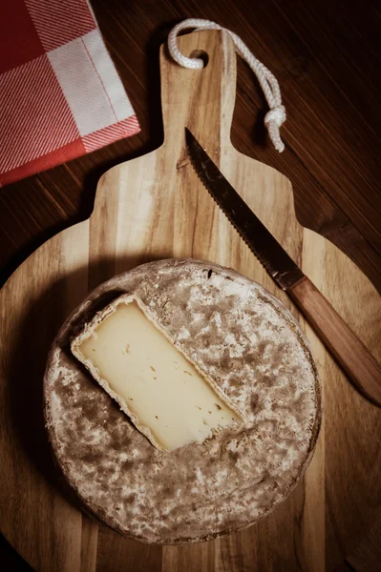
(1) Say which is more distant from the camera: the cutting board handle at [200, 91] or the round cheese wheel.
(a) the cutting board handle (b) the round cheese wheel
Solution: a
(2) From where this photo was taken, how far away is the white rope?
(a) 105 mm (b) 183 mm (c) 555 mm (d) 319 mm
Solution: c
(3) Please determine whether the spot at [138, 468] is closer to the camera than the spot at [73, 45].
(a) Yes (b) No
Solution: a
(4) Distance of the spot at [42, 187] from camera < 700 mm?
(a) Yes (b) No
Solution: a
